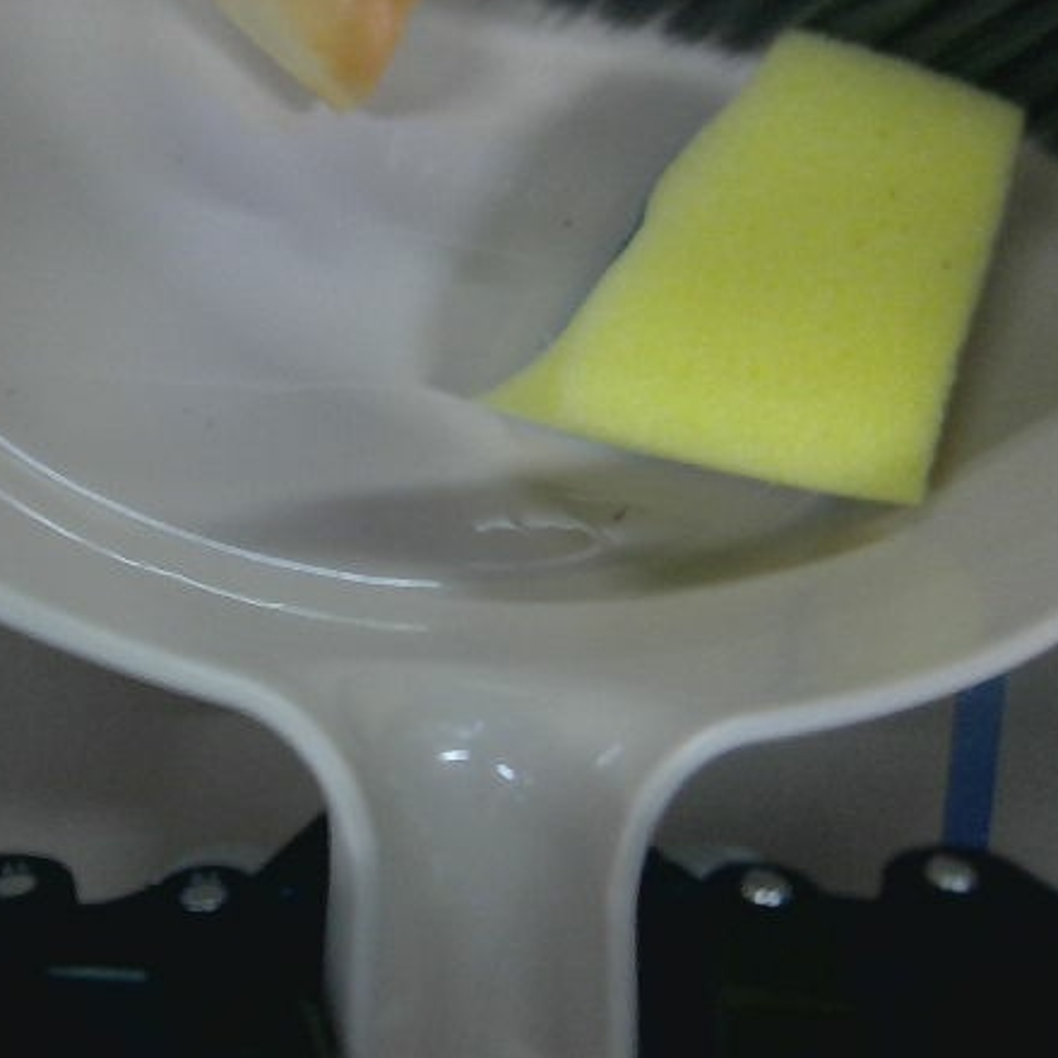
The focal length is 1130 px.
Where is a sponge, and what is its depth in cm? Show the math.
Pixel: (775, 328)
Edge pixels: (700, 463), (818, 37)
Apparent size = √((818 − 700)² + (463 − 37)²) = 442 px
Actual size ≈ 6.6 cm
Depth = focal length × actual size ÷ apparent size = 1130 × 6.6 ÷ 442 = 16.9 cm
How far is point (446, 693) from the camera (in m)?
0.134
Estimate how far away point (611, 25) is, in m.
0.184
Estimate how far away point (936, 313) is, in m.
0.157
